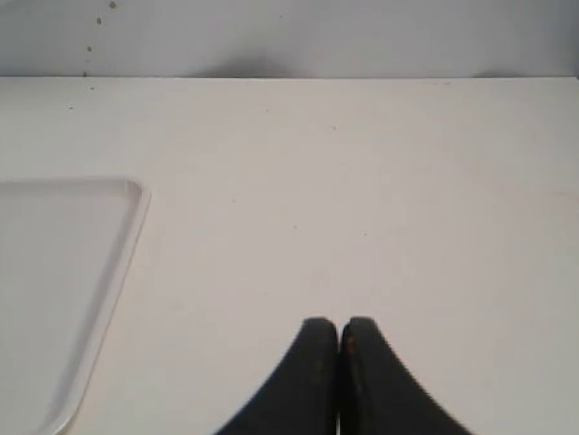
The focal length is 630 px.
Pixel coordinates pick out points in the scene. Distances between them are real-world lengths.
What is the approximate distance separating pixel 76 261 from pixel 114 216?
5.8 cm

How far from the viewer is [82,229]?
19.32 inches

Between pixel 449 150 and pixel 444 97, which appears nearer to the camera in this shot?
pixel 449 150

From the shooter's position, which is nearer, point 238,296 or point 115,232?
point 238,296

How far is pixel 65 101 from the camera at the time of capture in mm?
708

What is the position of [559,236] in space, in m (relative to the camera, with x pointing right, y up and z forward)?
(0.203, -0.014, 0.465)

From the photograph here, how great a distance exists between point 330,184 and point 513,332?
0.21 metres

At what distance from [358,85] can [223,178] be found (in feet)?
0.83

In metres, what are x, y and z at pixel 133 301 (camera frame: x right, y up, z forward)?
(-0.102, -0.055, 0.421)

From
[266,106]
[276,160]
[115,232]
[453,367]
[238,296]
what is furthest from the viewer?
[266,106]

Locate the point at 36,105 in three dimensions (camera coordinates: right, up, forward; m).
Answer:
(-0.270, 0.120, 0.700)

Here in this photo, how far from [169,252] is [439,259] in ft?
0.64

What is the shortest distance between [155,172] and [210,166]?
0.157 feet

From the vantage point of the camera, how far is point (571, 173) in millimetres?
544

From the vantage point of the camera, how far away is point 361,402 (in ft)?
0.28

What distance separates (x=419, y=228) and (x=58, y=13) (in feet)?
1.64

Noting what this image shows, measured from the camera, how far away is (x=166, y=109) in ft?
2.25

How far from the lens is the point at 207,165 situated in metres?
0.57

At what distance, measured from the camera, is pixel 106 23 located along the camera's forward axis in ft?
2.42

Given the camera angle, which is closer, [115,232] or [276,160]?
[115,232]

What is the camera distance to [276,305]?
41.1 centimetres

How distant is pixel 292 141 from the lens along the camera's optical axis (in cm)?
61.2

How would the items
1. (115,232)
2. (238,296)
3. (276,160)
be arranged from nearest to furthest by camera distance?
1. (238,296)
2. (115,232)
3. (276,160)
